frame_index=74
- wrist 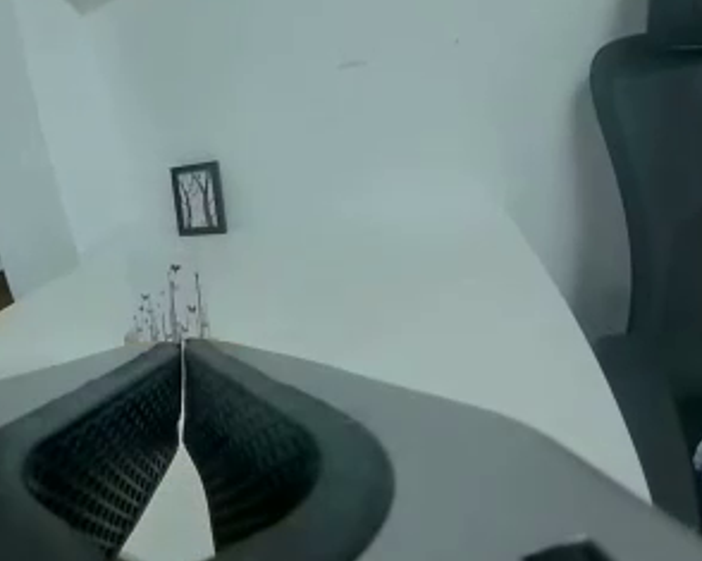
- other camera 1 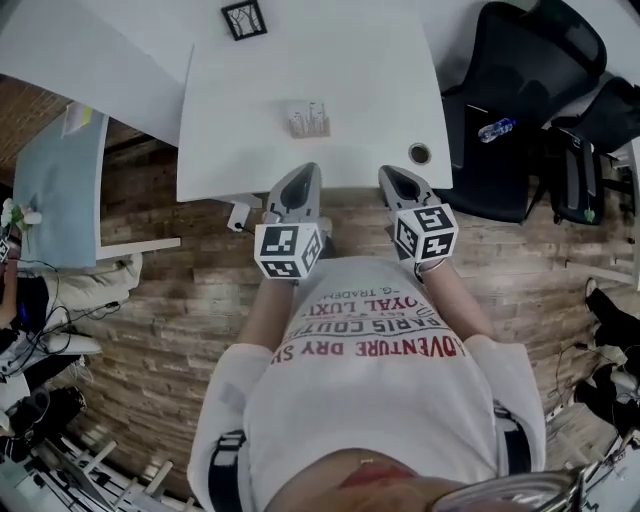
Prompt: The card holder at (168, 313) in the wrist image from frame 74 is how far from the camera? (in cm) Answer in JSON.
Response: {"value_cm": 31.8}

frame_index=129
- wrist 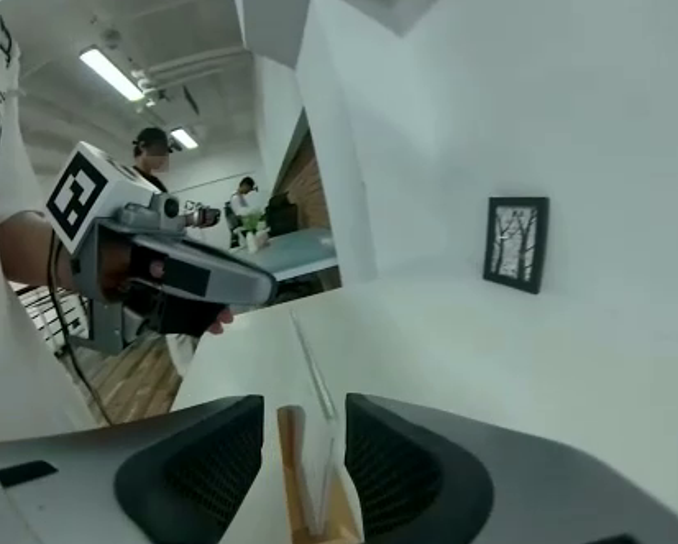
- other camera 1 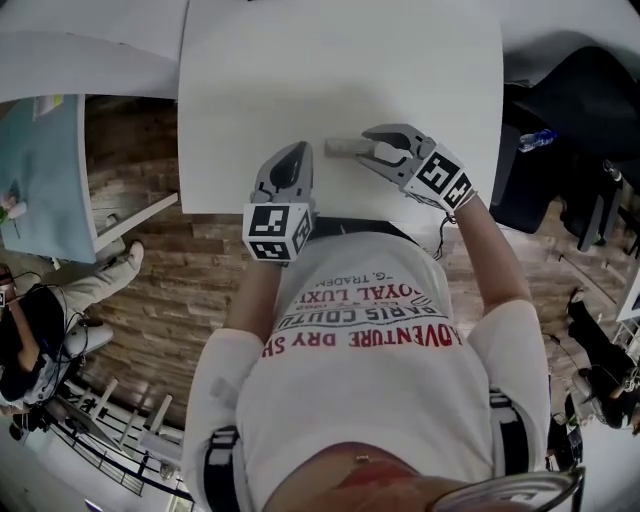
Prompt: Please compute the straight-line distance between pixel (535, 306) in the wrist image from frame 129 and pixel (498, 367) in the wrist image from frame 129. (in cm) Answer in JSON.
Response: {"value_cm": 15.9}

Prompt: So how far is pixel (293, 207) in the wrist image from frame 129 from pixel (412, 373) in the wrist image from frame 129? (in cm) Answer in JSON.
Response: {"value_cm": 243.5}

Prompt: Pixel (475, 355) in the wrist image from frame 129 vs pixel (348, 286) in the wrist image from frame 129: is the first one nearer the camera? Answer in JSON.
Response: {"value": true}

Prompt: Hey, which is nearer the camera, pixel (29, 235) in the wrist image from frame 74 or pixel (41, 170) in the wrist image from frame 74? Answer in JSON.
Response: {"value": "pixel (41, 170) in the wrist image from frame 74"}

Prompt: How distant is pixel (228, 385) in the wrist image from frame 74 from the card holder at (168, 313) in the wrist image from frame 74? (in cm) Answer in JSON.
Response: {"value_cm": 26.3}

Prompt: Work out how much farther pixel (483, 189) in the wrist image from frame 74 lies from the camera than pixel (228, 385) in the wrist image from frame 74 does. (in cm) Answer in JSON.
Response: {"value_cm": 56.0}

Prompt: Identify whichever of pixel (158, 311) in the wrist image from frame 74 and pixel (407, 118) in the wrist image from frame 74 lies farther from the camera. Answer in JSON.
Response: {"value": "pixel (407, 118) in the wrist image from frame 74"}

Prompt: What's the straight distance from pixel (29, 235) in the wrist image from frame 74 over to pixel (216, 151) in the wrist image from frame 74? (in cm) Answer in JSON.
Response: {"value_cm": 51.5}

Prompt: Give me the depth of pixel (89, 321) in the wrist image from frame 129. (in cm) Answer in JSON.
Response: {"value_cm": 14.1}

